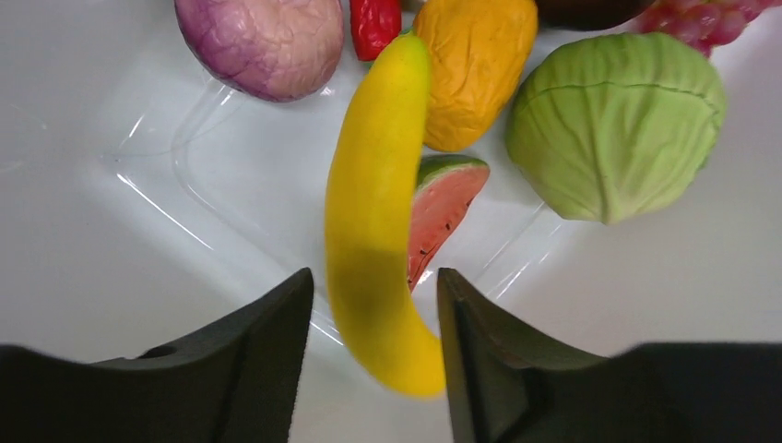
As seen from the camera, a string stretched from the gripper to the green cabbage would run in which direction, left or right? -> right
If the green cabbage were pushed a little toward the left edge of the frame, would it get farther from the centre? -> no
